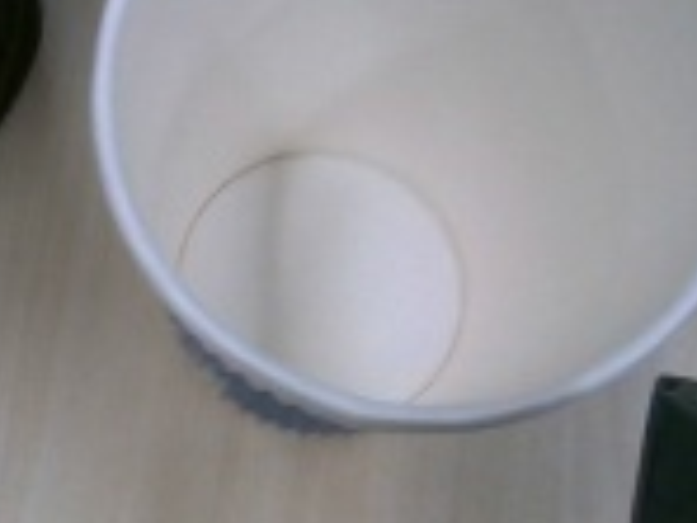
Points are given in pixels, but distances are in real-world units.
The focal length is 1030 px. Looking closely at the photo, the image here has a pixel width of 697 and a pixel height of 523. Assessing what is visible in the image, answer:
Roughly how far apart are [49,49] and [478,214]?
0.10 meters

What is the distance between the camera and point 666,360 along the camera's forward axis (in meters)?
0.22

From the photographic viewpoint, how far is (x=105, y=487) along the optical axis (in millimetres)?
191

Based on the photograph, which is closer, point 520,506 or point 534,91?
point 534,91

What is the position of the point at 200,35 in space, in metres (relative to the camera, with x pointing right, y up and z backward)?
(-0.023, 0.035, -0.160)

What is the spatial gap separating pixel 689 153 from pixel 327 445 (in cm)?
9.0

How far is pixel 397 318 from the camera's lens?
8.20 inches

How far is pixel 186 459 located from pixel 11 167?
71 millimetres

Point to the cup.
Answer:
[426,91]

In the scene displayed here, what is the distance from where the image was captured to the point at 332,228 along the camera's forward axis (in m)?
0.21

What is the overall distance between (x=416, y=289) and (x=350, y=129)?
0.03 m

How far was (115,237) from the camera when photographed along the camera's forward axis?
0.673 ft

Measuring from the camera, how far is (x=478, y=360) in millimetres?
188

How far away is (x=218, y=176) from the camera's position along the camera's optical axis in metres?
0.21

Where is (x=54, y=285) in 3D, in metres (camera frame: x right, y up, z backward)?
(-0.059, -0.004, -0.200)

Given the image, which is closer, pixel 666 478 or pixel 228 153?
pixel 666 478

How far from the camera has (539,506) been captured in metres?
0.20

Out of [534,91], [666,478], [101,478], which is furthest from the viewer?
[101,478]
